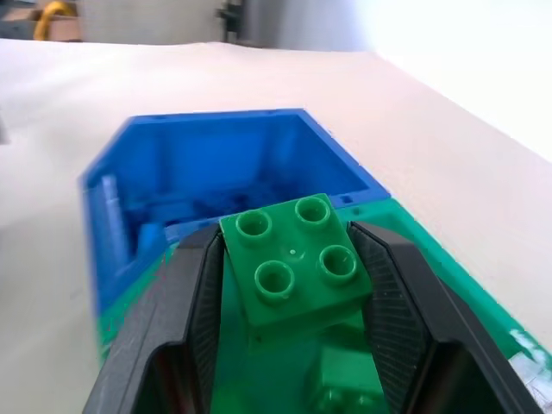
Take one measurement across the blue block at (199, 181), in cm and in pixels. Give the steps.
Real size: about 18.0 cm
Edges: (88, 226), (325, 131)
Size in the image = sqrt((325 - 88)^2 + (226 - 131)^2) = 255 px
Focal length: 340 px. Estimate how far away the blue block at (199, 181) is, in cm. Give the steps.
Depth = focal length * real size / size in the image = 340 * 18.0 / 255 = 24.0 cm
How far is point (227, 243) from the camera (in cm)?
8.7
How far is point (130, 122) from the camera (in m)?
0.224
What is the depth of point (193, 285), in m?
0.067
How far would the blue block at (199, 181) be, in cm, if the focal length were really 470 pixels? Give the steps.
Depth = focal length * real size / size in the image = 470 * 18.0 / 255 = 33.2 cm
